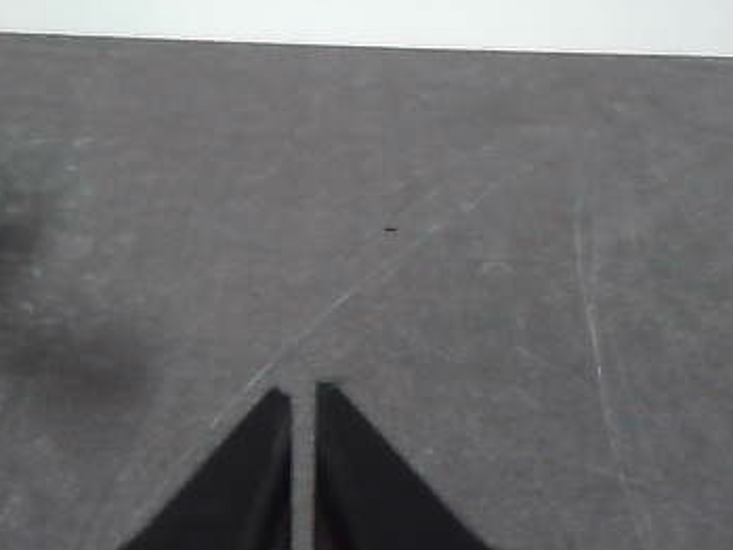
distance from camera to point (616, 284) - 45.1 centimetres
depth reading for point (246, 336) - 38.8 centimetres
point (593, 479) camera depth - 33.8 centimetres
